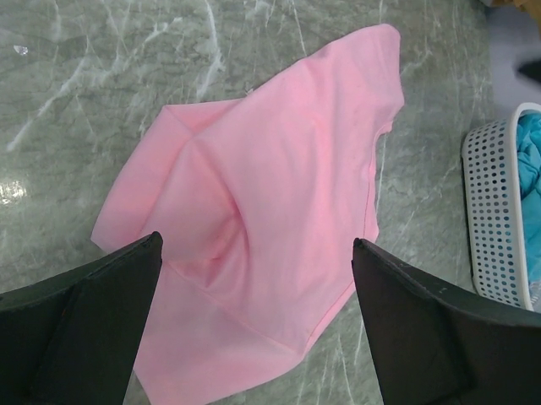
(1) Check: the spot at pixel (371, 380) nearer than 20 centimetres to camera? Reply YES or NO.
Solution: NO
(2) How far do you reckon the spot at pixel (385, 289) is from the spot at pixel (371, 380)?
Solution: Close to 36.2 centimetres.
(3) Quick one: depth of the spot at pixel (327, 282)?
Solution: Roughly 34.3 centimetres from the viewpoint.
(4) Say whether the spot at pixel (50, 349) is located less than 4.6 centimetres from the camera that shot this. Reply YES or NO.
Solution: NO
